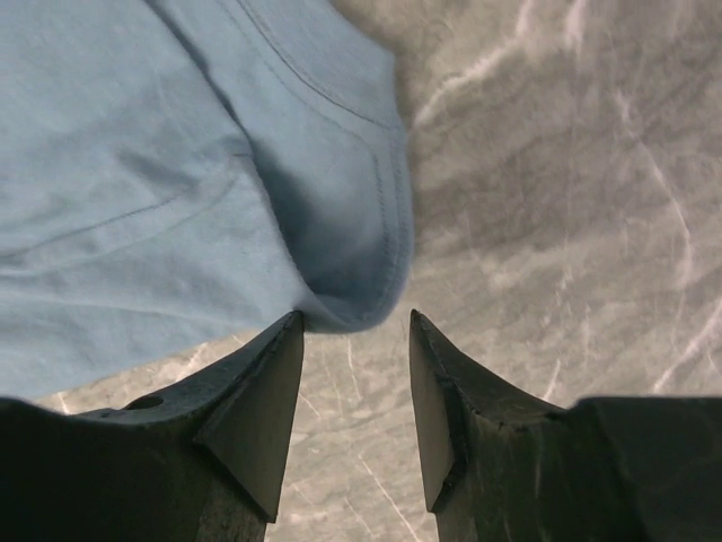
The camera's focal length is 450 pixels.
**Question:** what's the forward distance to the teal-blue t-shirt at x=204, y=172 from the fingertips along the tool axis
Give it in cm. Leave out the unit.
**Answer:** 4.1

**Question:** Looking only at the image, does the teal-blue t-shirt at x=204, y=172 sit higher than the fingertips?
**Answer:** yes

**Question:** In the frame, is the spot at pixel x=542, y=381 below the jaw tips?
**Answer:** yes

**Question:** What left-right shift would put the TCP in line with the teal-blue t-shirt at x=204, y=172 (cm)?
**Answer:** left 5.2

